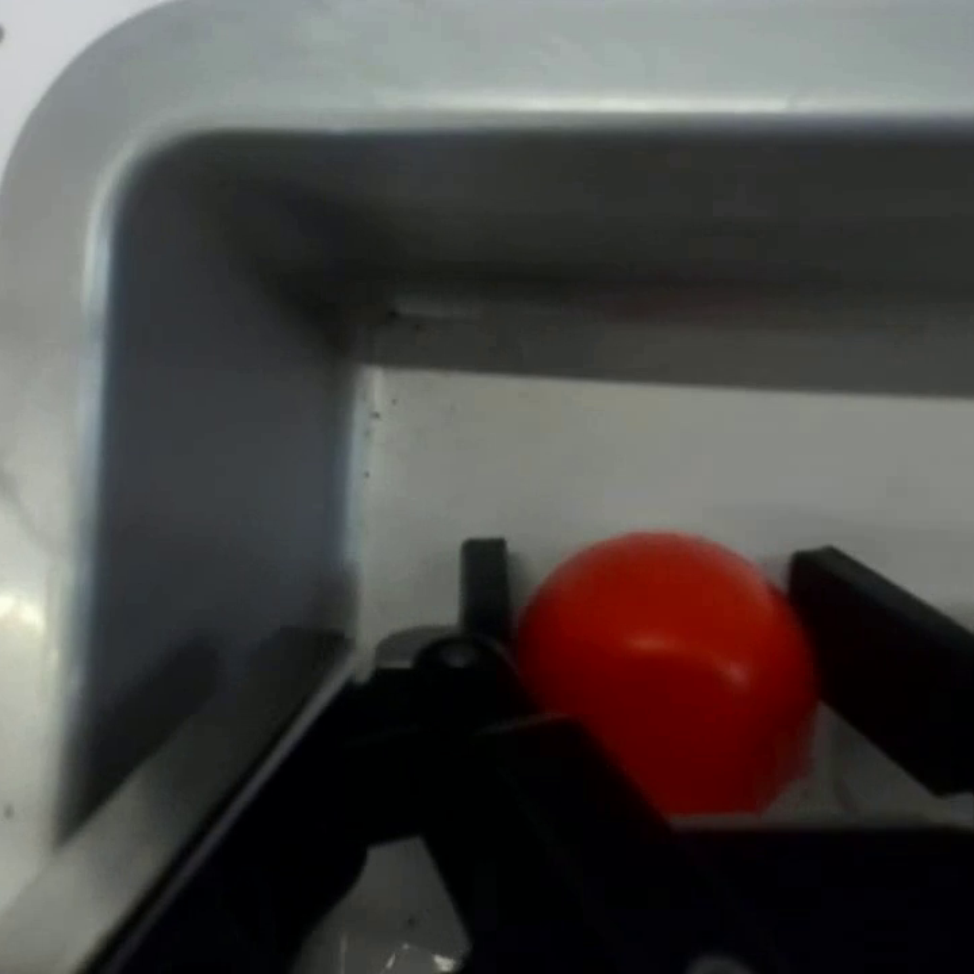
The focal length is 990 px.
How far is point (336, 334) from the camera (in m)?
0.169
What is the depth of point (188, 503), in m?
0.135
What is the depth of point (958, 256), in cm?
13.3
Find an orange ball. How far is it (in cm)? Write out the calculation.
Pixel: (662, 644)
Opposite edges: (563, 563), (801, 770)
Span in pixels = √((801 − 563)² + (770 − 563)²) = 315 px
Physical span ≈ 4.6 cm
Distance from the camera = focal length × physical span ÷ span in pixels = 990 × 4.6 ÷ 315 = 14.5 cm
